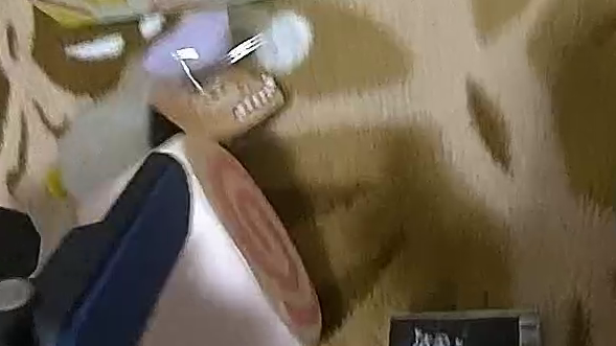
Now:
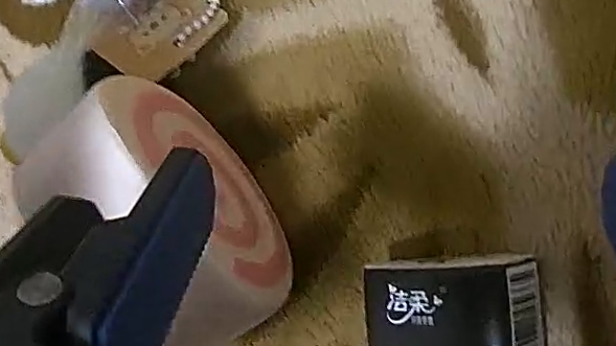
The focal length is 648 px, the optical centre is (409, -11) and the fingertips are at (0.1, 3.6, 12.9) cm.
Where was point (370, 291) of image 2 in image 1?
[396, 335]
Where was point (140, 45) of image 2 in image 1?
[203, 112]
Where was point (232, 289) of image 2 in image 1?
[273, 329]
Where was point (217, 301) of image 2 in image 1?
[250, 340]
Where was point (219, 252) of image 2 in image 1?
[269, 294]
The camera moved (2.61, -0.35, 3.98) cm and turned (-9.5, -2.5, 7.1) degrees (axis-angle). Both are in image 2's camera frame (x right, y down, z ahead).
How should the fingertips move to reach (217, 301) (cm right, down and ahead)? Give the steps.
Same point in image 1: (250, 340)
Lens distortion: too large to triangulate
Depth ≈ 15.2 cm
Right of the camera ≈ -5.1 cm
Down from the camera ≈ 8.3 cm
Offset = (right, down, depth) − fingertips = (-5.1, 8.3, 15.2) − (0.1, 3.6, 12.9) = (-5.2, 4.7, 2.3) cm
Would the fingertips close on that exact spot? no
